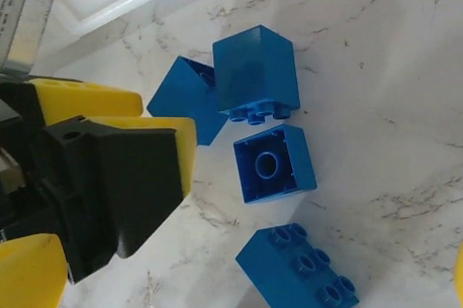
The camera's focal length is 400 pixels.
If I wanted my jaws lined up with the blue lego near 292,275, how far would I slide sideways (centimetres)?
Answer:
1.3 cm to the right
